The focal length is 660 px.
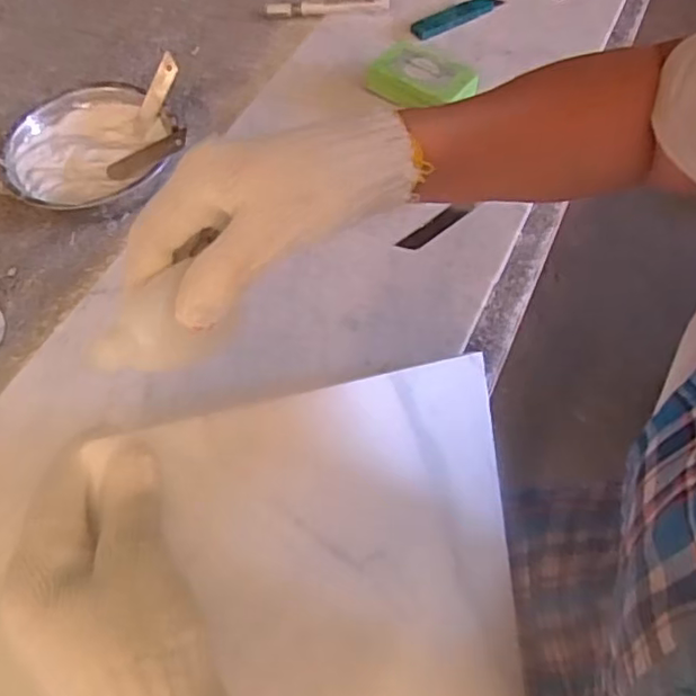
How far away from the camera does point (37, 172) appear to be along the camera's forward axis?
58.9cm

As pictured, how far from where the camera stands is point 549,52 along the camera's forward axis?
74.6 centimetres

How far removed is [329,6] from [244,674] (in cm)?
69.0

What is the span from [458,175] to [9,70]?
602 mm

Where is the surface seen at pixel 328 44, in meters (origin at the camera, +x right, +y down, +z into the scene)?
(-0.023, -0.333, 0.721)

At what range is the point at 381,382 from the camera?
0.417m

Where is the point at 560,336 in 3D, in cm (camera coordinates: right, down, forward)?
(45.4, -2.6, 145.0)

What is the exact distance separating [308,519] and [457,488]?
137mm

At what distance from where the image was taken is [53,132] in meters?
0.620

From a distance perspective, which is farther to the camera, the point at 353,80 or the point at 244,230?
the point at 353,80

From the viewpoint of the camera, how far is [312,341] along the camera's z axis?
1.702ft

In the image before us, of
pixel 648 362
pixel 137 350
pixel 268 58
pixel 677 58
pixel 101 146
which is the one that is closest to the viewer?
pixel 137 350

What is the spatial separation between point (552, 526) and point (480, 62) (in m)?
0.493

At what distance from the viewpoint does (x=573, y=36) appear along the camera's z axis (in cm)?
75.3

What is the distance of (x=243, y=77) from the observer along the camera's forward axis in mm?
710

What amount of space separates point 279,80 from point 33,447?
451 millimetres

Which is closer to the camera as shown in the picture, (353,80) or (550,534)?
(550,534)

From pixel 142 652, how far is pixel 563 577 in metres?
0.371

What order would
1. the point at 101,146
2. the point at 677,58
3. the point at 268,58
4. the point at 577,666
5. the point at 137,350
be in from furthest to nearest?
the point at 268,58, the point at 101,146, the point at 577,666, the point at 677,58, the point at 137,350

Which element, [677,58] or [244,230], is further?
[677,58]

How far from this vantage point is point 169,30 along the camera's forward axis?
0.757 metres

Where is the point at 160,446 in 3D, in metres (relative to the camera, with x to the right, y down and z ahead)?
(-0.089, 0.046, 0.310)

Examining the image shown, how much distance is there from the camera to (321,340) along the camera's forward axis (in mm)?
521
